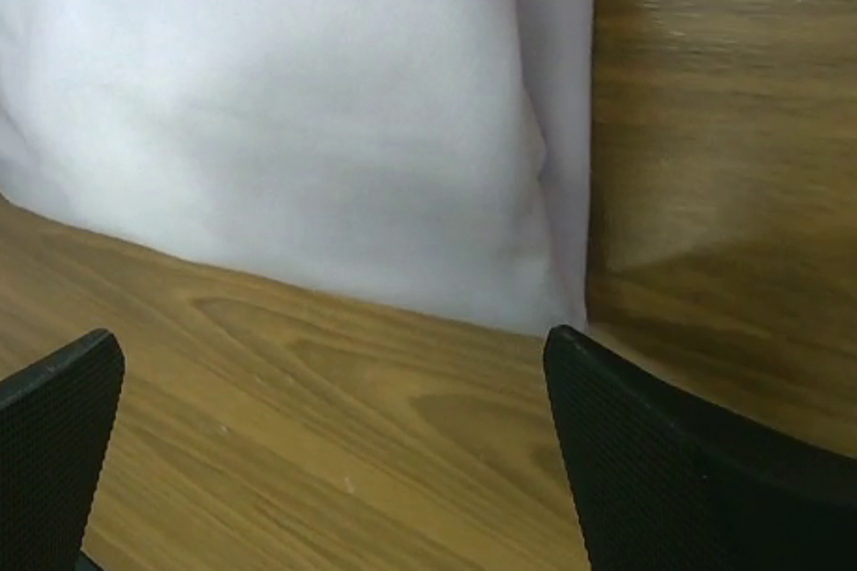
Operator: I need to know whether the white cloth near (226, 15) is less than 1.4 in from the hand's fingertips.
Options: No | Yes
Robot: No
